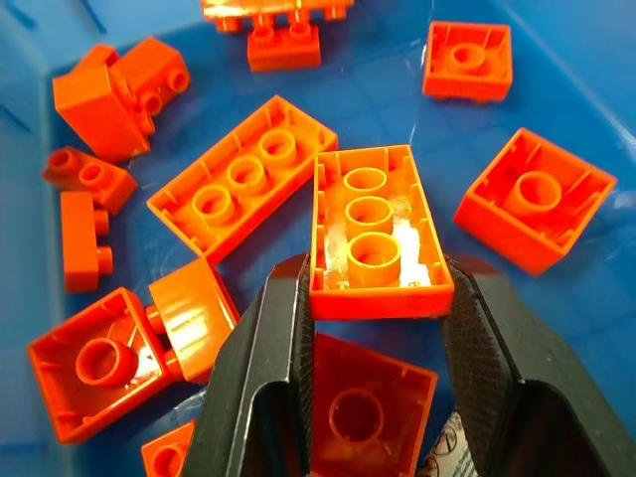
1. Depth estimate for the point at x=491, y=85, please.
approx. 145 mm
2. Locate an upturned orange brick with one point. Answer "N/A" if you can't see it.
x=380, y=231
